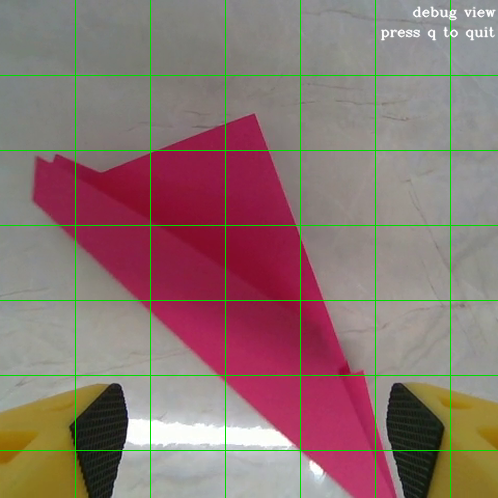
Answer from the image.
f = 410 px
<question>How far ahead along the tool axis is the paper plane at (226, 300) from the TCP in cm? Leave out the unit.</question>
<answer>5.7</answer>
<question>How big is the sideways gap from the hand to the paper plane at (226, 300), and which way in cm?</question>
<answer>left 1.0</answer>
